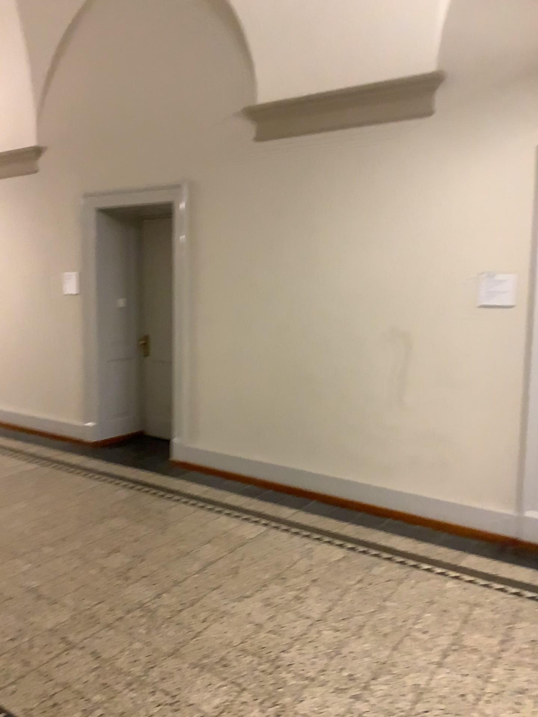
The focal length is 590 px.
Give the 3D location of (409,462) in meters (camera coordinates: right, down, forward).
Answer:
(1.00, 0.79, 4.21)

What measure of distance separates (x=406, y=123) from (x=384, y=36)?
609 millimetres

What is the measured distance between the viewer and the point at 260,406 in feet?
16.1

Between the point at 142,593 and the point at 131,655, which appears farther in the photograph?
the point at 142,593

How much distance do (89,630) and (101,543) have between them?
36.8 inches

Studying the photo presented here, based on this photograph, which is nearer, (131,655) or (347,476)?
(131,655)

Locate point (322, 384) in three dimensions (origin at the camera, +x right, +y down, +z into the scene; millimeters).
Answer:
(417, 254, 4555)

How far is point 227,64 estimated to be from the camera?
4871 millimetres

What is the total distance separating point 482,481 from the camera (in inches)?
155

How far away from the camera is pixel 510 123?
3658 millimetres

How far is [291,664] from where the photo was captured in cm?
252

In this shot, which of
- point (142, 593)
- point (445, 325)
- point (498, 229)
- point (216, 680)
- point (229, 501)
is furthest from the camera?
point (229, 501)

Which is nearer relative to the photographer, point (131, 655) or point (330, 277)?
point (131, 655)

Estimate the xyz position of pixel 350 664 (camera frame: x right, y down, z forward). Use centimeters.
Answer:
(35, 133, 253)

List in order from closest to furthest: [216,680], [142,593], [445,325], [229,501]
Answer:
1. [216,680]
2. [142,593]
3. [445,325]
4. [229,501]

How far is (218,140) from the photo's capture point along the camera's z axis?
4938 millimetres

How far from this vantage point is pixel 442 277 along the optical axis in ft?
13.0

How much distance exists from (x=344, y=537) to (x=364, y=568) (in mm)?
422

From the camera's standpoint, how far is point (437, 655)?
259cm

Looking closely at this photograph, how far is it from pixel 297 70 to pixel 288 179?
31.3 inches

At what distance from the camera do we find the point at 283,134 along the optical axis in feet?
15.0

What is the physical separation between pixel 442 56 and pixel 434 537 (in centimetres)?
310

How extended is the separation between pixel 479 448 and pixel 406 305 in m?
1.07
